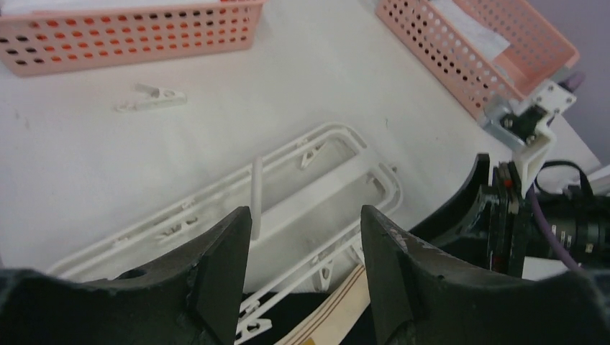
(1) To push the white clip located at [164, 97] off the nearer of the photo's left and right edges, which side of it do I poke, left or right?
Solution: Right.
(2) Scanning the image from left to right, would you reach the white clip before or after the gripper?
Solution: Before.
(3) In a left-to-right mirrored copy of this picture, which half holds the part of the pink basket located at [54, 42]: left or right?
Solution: Right.
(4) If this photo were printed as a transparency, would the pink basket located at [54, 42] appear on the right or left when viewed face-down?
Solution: Right.
